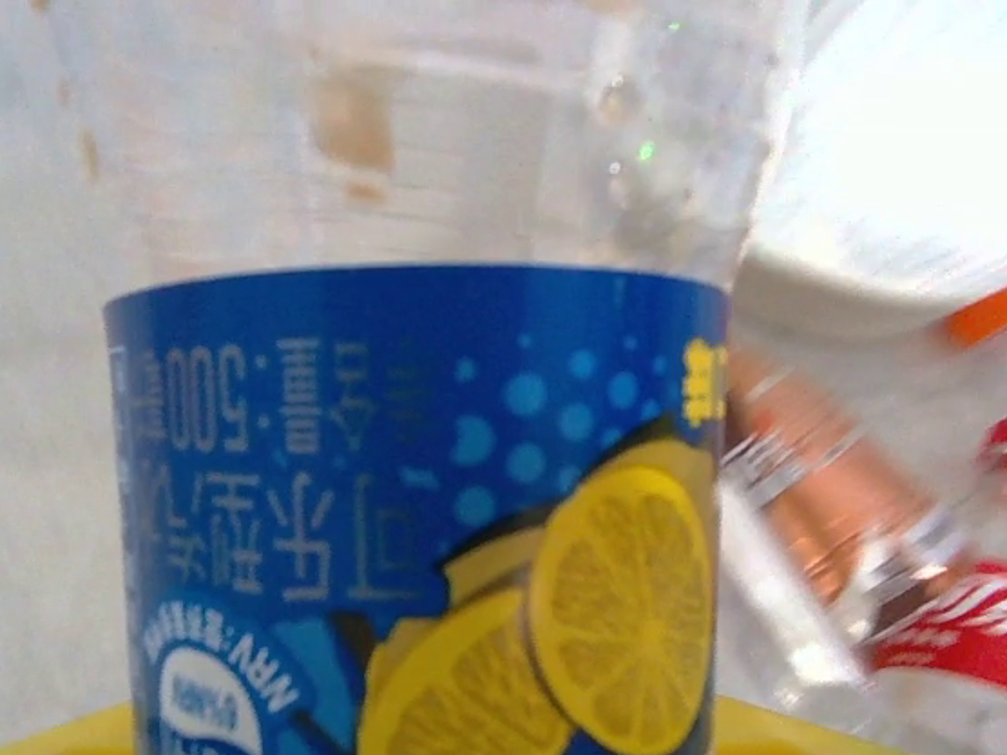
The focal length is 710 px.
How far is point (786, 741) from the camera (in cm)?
6.8
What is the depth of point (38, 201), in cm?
26.1
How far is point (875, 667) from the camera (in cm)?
24.8
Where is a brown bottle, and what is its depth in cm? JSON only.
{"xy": [861, 502], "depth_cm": 22.5}
